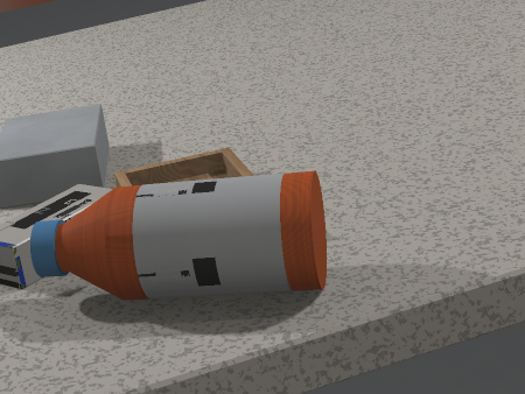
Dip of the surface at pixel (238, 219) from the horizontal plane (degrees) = 52
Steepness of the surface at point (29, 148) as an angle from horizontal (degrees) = 1
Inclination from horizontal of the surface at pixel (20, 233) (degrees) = 0
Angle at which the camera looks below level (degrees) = 21
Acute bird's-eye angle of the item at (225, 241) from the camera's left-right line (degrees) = 7
